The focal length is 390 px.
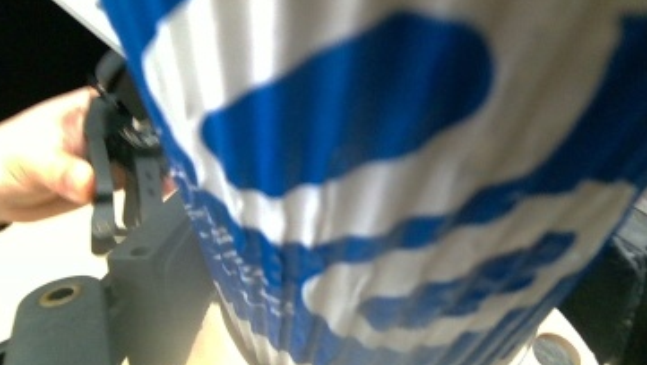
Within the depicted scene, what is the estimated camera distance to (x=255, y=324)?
6.9 cm

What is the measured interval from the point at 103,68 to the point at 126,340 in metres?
0.161

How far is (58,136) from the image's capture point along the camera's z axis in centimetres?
21.1

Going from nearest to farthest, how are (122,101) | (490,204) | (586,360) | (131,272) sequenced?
1. (490,204)
2. (131,272)
3. (122,101)
4. (586,360)

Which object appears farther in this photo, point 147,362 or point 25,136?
point 25,136

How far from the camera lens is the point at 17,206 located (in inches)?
9.10

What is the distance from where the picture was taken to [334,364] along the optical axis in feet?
0.220

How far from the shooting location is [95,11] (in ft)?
0.576

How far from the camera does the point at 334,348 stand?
0.210 feet

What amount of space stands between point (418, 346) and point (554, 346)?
458 millimetres

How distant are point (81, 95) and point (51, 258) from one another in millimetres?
397

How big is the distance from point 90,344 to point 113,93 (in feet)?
0.576

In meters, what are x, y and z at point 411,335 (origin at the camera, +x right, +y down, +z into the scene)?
(0.014, 0.024, 0.061)

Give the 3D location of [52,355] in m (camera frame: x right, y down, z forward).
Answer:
(-0.035, 0.022, 0.052)

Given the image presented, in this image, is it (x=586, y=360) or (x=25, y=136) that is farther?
(x=586, y=360)

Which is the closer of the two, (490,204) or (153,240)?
(490,204)

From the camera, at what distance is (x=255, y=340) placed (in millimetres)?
72

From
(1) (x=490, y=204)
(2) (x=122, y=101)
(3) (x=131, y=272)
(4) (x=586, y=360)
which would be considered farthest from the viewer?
(4) (x=586, y=360)

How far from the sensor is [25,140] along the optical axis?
0.214m

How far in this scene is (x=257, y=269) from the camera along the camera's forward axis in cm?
5.8

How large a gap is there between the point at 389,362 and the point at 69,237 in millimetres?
597

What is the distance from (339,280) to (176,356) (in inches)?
1.53

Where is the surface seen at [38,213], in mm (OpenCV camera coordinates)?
(-171, 19, 239)
